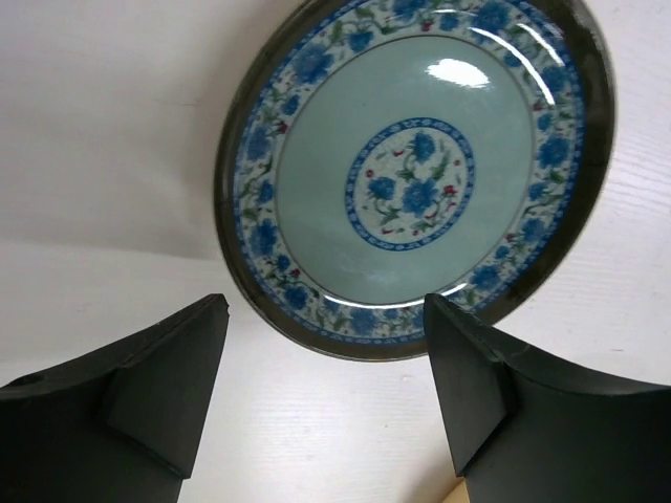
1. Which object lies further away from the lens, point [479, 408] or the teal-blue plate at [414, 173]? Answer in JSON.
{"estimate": "teal-blue plate at [414, 173]"}
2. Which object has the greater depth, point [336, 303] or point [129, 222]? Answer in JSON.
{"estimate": "point [336, 303]"}
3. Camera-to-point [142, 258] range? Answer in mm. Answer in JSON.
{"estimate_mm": 154}
